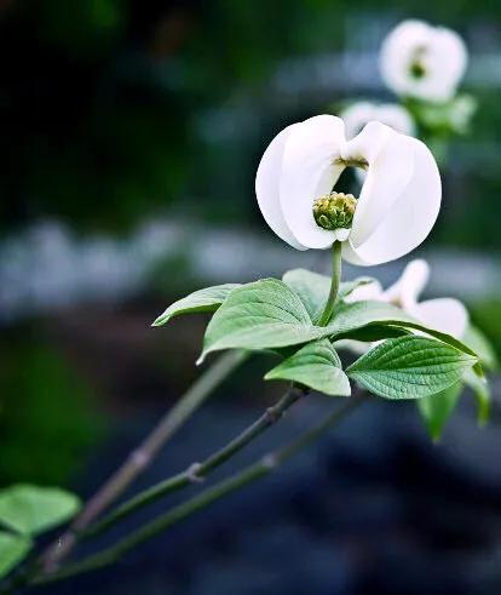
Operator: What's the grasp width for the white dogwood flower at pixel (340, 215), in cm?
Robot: 5.1 cm
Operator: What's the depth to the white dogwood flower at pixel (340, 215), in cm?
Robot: 39.7 cm
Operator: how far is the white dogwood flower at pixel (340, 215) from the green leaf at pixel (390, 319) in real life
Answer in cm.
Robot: 3.2 cm
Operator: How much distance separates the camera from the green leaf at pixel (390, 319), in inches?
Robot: 15.4 in
